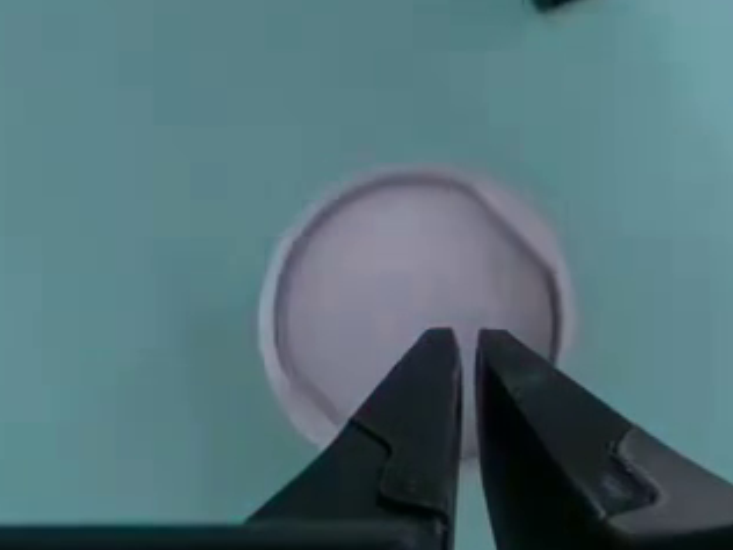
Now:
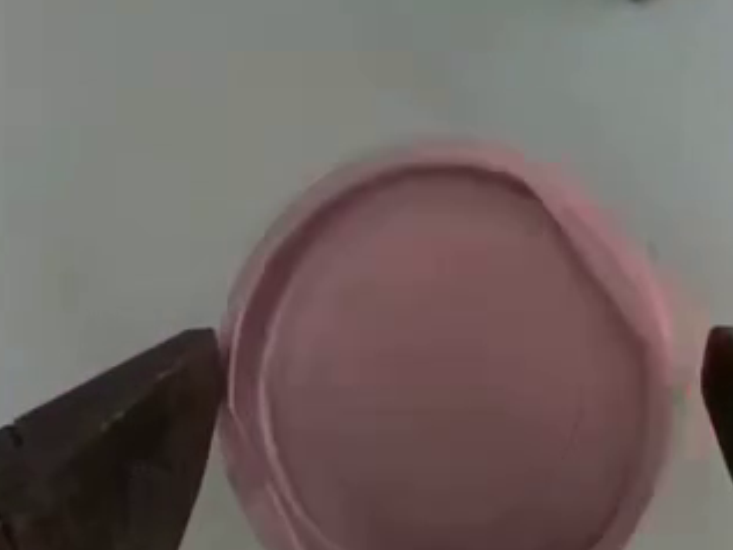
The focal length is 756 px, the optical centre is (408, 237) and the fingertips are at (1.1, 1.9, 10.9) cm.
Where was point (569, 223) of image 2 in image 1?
[496, 207]
